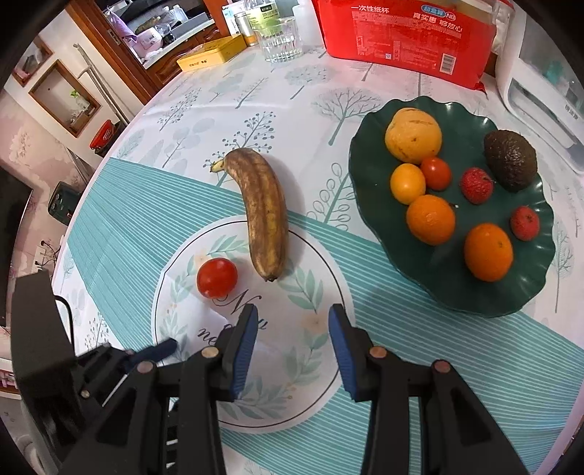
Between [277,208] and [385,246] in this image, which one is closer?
[385,246]

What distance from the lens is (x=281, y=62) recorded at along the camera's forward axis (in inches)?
12.26

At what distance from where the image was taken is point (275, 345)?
0.554 feet

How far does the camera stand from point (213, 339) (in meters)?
0.181

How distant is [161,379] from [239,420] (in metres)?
0.138

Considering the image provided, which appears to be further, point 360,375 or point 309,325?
point 309,325

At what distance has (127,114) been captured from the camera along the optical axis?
986 millimetres

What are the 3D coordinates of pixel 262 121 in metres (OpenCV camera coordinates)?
(-0.040, -0.170, 0.254)

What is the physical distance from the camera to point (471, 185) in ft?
0.462

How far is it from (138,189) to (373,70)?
1.370 feet

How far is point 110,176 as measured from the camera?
327 mm

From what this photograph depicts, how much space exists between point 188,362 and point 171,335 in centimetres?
15.7

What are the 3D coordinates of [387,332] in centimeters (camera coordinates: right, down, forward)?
(7.2, 6.3, 15.3)

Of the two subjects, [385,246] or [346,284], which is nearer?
[385,246]

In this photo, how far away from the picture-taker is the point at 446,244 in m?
0.154

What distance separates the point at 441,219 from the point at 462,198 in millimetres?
67

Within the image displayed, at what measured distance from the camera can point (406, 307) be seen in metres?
0.155
